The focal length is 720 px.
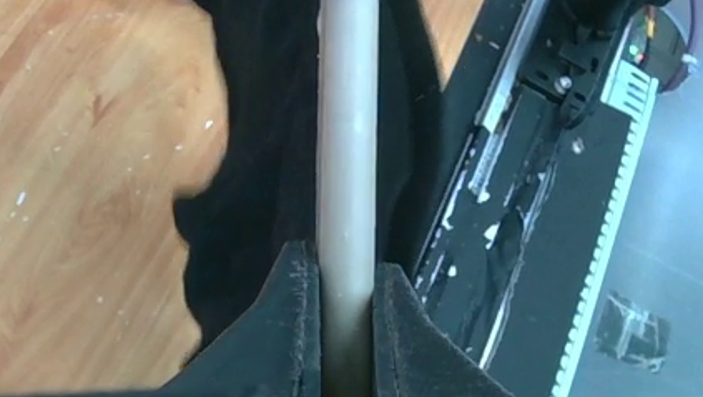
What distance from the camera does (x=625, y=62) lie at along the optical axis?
0.598 metres

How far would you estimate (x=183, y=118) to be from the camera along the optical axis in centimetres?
47.9

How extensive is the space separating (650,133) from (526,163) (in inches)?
4.84

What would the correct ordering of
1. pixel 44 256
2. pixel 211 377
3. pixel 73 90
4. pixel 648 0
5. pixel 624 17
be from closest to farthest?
1. pixel 211 377
2. pixel 44 256
3. pixel 73 90
4. pixel 648 0
5. pixel 624 17

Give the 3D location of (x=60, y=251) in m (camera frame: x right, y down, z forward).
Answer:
(-0.175, 0.032, 0.433)

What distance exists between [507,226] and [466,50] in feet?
0.476

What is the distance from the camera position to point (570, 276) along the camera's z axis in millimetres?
520

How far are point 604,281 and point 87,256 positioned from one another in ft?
1.177

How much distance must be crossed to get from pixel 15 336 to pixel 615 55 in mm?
495

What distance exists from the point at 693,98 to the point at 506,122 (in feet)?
0.609

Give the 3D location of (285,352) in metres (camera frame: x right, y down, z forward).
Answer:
(-0.008, 0.020, 0.092)

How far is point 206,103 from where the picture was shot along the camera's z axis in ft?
1.598

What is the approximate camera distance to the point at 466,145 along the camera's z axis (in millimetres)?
537

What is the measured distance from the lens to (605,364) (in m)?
0.507

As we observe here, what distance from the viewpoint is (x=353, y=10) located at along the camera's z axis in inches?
5.12

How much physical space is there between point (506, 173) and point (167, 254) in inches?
9.90

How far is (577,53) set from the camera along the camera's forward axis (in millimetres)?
576

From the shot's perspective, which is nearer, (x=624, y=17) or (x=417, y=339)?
(x=417, y=339)

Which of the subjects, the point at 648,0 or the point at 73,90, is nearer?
the point at 73,90

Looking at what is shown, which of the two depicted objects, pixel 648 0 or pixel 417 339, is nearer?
pixel 417 339

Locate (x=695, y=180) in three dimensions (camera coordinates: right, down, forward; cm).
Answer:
(28.0, -1.5, 58.0)

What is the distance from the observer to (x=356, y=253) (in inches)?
4.82

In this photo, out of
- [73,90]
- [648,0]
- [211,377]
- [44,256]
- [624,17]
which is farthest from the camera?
[624,17]
